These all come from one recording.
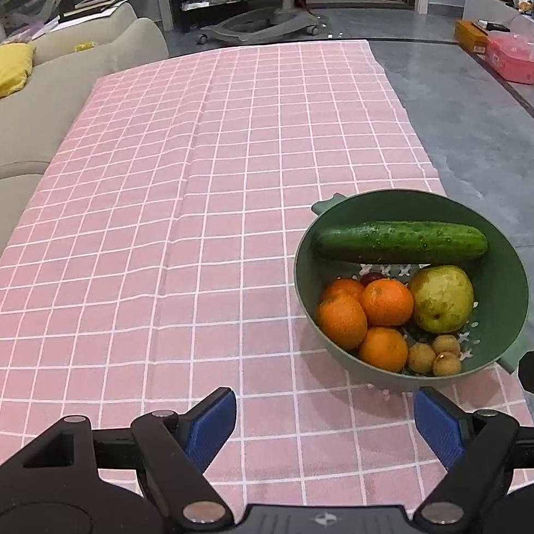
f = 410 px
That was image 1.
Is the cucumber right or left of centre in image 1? right
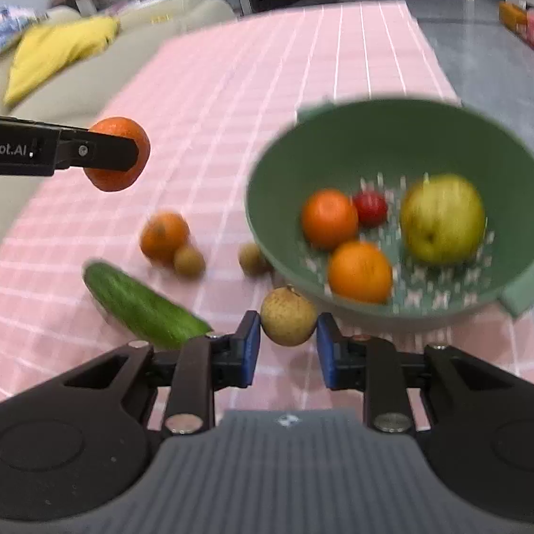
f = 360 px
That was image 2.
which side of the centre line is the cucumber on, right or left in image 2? left
